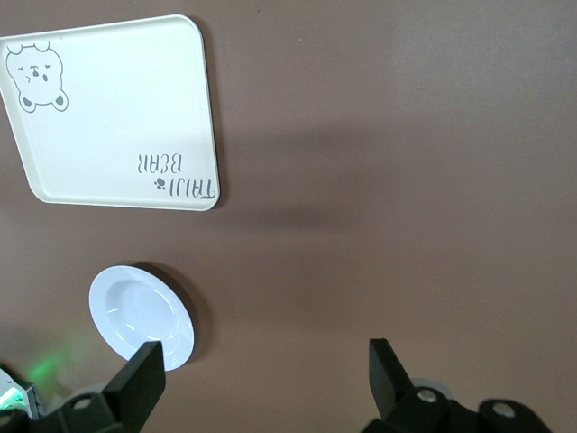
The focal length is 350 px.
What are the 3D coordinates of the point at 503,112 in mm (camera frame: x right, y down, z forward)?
(234, -116, 381)

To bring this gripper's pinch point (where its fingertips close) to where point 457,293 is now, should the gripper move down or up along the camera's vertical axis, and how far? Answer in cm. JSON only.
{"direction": "down", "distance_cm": 4.1}

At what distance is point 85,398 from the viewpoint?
0.10m

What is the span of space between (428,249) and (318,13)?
0.32 m

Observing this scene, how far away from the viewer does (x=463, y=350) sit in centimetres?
48.8

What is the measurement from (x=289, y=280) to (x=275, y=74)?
0.29 metres

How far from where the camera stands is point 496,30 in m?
0.36

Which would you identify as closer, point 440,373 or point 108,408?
point 108,408

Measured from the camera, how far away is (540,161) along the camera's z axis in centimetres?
38.6

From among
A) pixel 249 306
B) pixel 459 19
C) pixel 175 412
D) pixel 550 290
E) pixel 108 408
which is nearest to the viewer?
pixel 108 408

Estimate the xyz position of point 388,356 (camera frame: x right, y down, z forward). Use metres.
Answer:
(0.036, 0.052, 0.129)

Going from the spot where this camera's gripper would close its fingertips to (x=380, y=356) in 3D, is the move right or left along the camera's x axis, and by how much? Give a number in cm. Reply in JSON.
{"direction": "right", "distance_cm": 4.5}

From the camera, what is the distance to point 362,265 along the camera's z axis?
0.49m

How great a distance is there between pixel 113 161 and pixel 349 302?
0.43 m

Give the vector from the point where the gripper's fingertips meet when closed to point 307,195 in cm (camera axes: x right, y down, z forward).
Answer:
(3.4, -9.1, 31.8)

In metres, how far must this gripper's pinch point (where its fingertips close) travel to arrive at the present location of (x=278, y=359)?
0.47

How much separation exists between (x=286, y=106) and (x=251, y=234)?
19.5 centimetres

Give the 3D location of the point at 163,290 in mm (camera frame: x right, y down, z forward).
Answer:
(-212, 120, 581)

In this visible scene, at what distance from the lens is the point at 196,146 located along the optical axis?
0.51 meters

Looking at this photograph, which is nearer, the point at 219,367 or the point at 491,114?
the point at 491,114

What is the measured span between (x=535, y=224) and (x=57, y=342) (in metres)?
0.93

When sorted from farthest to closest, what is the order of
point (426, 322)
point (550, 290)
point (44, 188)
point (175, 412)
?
point (175, 412) → point (44, 188) → point (426, 322) → point (550, 290)

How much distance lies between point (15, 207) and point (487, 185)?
80.6 cm

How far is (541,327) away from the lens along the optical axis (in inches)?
17.56

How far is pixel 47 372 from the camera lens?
0.83 m

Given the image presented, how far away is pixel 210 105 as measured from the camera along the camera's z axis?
0.48 meters
